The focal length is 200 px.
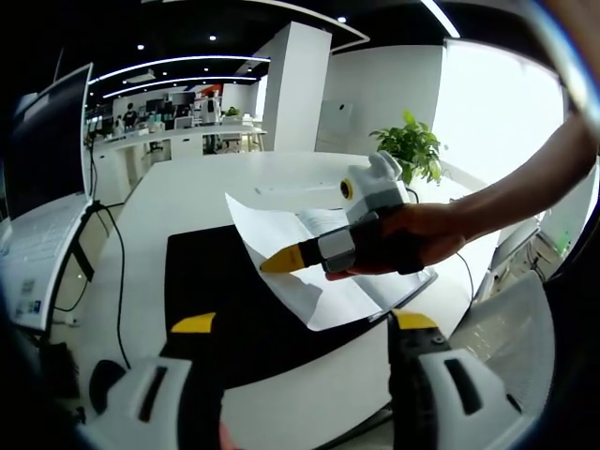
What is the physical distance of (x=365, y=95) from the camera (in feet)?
8.59

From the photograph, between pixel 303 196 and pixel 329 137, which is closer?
pixel 303 196

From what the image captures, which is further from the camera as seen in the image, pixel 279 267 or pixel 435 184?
pixel 435 184

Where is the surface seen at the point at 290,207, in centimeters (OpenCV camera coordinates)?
(-3.4, -4.6, 52.3)

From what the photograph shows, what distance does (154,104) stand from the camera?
347.9 centimetres

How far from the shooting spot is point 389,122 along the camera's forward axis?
95.26 inches

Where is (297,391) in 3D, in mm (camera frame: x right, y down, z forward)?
(-6, 182, 159)

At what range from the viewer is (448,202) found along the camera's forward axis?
0.84 metres

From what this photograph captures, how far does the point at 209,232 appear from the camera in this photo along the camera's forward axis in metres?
0.39

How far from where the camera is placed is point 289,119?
265.3 centimetres

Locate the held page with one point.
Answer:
[281,239]

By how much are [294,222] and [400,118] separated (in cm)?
275.6

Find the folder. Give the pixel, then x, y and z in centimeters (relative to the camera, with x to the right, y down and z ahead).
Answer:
(202, 271), at (-16.6, 7.7, 29.3)

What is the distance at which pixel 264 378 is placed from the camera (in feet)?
0.55

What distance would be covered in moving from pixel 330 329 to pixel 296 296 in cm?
8.8

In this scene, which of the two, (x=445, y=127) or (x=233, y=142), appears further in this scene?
(x=233, y=142)

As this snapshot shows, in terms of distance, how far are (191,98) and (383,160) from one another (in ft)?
17.48

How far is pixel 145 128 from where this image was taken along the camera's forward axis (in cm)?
287.8

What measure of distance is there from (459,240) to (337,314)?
0.589ft
